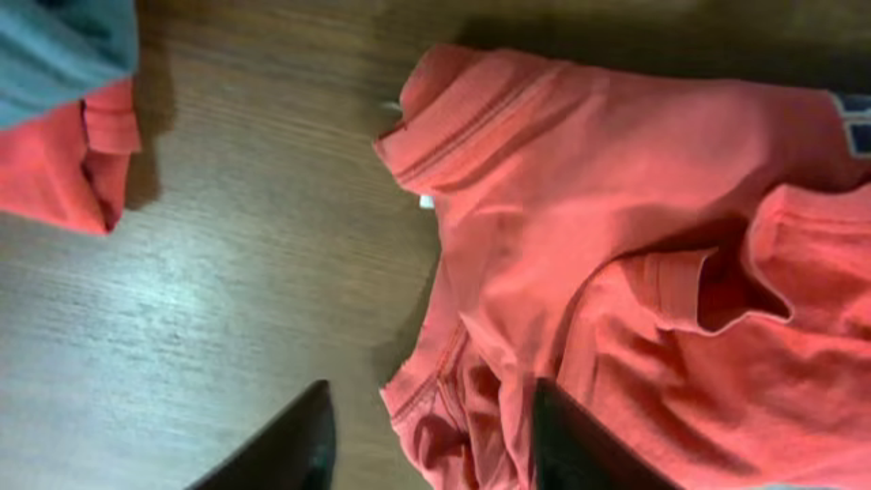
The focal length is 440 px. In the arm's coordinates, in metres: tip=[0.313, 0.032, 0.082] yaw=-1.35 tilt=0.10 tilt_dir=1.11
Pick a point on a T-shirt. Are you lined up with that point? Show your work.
T-shirt: pixel (643, 286)
Spot straight below the gripper: (449, 266)
Gap right in the picture ≈ 0.063 m
Gap up in the picture ≈ 0.002 m
Picture right, in the arm's axes = (cos(yaw), sin(yaw)) = (cos(-1.35), sin(-1.35)) = (0.219, -0.976)
Picture up, in the arm's axes = (-sin(yaw), cos(yaw)) = (0.976, 0.219)
Move = gap right * picture right + gap up * picture up = 0.063 * (0.219, -0.976) + 0.002 * (0.976, 0.219) = (0.016, -0.061) m
Goal = tip + move = (0.313, 0.032) + (0.016, -0.061) = (0.329, -0.029) m
Distance to move = sqrt(0.016^2 + (-0.061)^2) = 0.063 m
Lined up (within 0.02 m)? 0.063 >= 0.02, so no
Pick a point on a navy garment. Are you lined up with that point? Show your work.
Navy garment: pixel (68, 38)
Spot straight below the gripper: (449, 266)
Gap right in the picture ≈ -0.075 m
Gap up in the picture ≈ 0.072 m
Picture right, in the arm's axes = (cos(yaw), sin(yaw)) = (cos(-1.35), sin(-1.35)) = (0.219, -0.976)
Picture up, in the arm's axes = (-sin(yaw), cos(yaw)) = (0.976, 0.219)
Move = gap right * picture right + gap up * picture up = -0.075 * (0.219, -0.976) + 0.072 * (0.976, 0.219) = (0.054, 0.089) m
Goal = tip + move = (0.313, 0.032) + (0.054, 0.089) = (0.367, 0.121) m
Distance to move = sqrt(0.054^2 + 0.089^2) = 0.104 m
Lined up (within 0.02 m)? 0.104 >= 0.02, so no
